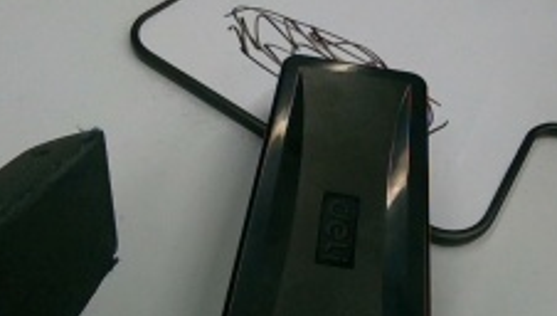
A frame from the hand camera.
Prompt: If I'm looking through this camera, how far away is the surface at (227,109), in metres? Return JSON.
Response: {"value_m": 0.20}

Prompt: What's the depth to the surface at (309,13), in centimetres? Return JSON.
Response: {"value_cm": 24}

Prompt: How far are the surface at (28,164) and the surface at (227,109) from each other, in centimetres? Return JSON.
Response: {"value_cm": 13}

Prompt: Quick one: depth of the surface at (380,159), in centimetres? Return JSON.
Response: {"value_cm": 16}

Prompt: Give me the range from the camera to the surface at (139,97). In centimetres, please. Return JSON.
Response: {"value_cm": 21}

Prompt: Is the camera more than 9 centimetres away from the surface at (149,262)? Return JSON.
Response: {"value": true}

